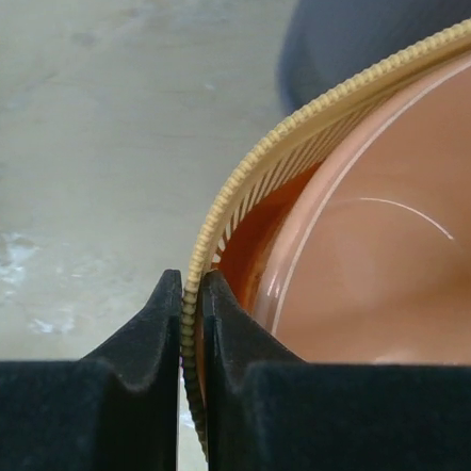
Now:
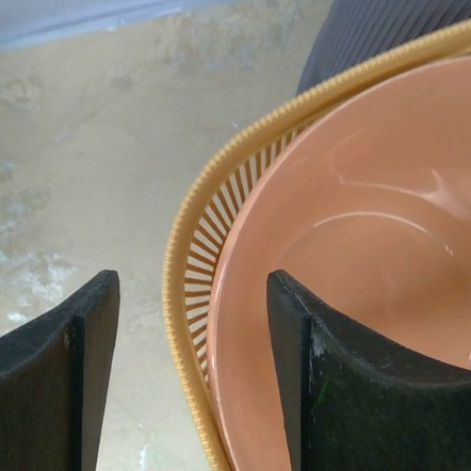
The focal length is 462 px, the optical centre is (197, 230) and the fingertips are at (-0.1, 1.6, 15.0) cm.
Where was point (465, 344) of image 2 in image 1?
[464, 340]
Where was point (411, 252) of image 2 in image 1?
[402, 237]
